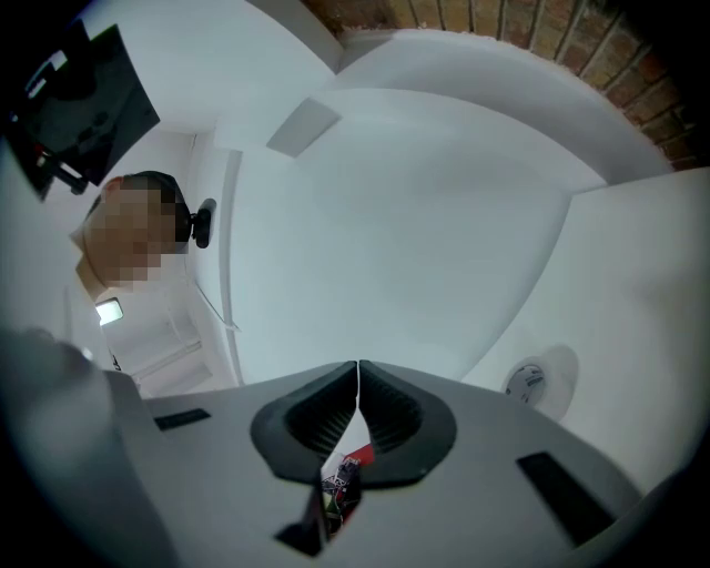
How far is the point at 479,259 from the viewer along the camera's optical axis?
1.280 ft

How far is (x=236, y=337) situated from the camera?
1.355 m

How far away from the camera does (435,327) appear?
0.496 metres

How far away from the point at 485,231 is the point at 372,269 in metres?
0.352

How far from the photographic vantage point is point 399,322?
55.0cm

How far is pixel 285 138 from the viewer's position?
45.7cm

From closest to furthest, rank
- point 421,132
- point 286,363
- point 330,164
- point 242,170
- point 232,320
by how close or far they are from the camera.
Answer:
1. point 421,132
2. point 330,164
3. point 242,170
4. point 286,363
5. point 232,320

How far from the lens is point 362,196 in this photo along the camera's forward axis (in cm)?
50.1

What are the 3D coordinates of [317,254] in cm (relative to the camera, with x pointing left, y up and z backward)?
(14.7, 10.9, -64.0)

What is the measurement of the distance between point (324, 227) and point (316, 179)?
0.623 feet

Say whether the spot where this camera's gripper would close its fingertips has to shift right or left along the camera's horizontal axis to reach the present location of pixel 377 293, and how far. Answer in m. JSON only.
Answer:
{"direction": "right", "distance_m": 0.083}

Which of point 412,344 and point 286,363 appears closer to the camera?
point 412,344

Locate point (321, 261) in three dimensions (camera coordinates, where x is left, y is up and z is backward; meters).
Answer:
(0.133, 0.082, -0.640)

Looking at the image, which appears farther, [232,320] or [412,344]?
[232,320]

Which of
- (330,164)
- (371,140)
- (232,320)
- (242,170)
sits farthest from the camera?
(232,320)

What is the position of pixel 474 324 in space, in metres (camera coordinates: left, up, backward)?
(-0.357, -0.127, -0.435)

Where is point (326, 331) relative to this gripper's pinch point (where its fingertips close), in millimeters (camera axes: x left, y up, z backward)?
(121, -165, -621)

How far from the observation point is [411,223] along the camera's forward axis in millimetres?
456

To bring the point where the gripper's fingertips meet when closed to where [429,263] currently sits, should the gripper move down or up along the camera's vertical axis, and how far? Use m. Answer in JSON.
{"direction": "up", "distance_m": 0.108}

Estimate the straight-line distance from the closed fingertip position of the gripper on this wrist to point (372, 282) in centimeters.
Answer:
46.3

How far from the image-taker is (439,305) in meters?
0.474

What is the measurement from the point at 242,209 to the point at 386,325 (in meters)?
0.997

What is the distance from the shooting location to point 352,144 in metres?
0.465

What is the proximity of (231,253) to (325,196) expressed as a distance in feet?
2.888

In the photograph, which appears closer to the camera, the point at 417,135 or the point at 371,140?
the point at 417,135

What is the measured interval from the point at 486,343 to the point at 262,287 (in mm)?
1063

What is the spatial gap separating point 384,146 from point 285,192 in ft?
1.465
